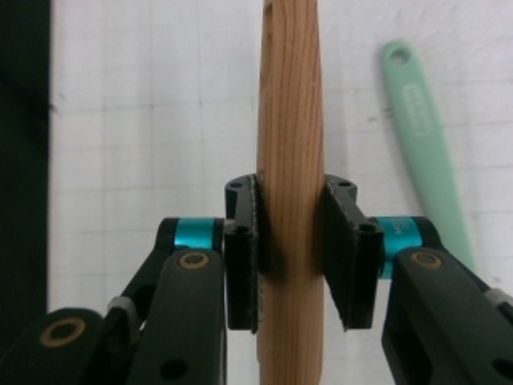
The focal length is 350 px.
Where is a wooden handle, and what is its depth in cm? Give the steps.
Location: (290, 172)
Endpoints: (262, 192), (321, 192)
Size in the image = 321 - 262 = 59 px
True size ≈ 1.6 cm
Depth = focal length · true size / size in the image = 350 · 1.6 / 59 = 9.5 cm
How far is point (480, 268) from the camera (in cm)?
14.7
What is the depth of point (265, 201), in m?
0.10
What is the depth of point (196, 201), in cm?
16.0
